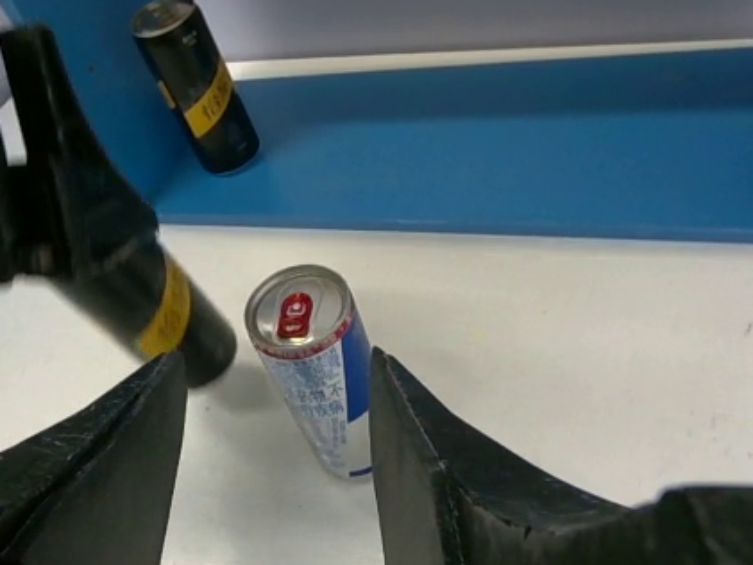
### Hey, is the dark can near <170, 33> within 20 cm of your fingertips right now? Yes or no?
no

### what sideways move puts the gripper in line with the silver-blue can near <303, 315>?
0.6 cm to the right

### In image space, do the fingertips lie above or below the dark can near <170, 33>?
below

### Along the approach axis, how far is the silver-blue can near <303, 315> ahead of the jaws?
11.7 cm

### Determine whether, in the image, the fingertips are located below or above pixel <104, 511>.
above

